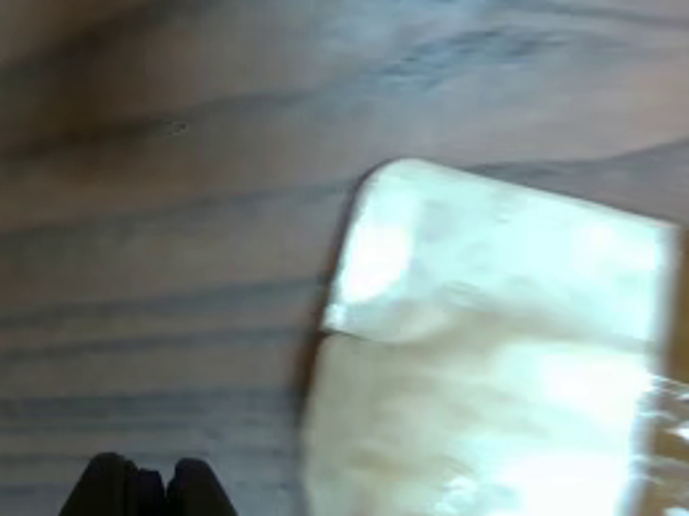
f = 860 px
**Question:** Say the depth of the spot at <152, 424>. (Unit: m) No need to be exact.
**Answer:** Maybe 0.14 m.

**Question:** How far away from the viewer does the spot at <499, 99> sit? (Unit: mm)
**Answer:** 134 mm, roughly.

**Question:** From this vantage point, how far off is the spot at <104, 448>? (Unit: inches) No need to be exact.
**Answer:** I'd say 5 in.

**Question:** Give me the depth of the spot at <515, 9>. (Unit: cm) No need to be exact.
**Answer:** About 13 cm.

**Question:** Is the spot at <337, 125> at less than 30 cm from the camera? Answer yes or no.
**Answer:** yes

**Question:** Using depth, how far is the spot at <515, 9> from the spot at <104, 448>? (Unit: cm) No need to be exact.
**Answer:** My estimate is 9 cm.

